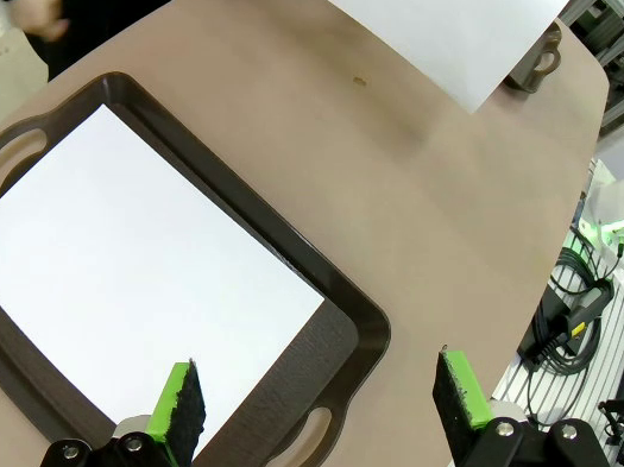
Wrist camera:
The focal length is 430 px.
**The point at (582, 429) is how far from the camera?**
It's roughly 3.3 inches from the lens.

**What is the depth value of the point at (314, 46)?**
The camera is 19.8 inches from the point at (314, 46).

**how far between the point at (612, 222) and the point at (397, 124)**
Roughly 24.5 inches in a straight line.

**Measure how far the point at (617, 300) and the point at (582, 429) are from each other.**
Close to 37.5 inches.

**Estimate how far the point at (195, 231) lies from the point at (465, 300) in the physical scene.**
Best guess: 12.1 inches.

